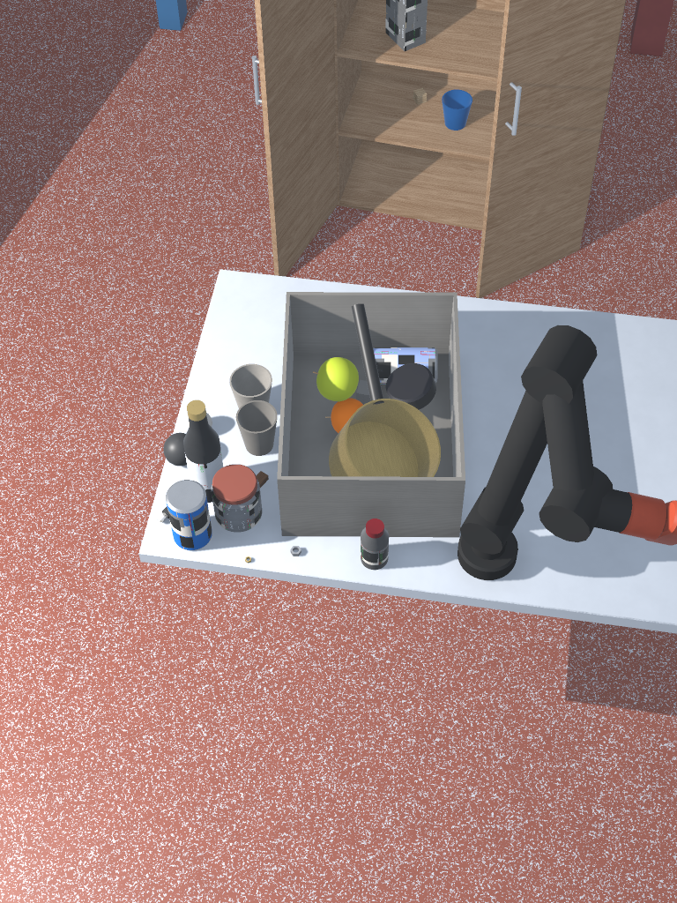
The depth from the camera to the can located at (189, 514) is 224 cm.
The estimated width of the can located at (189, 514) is 6 cm.
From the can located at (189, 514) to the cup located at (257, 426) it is 28 cm.
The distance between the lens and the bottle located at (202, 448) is 227 cm.
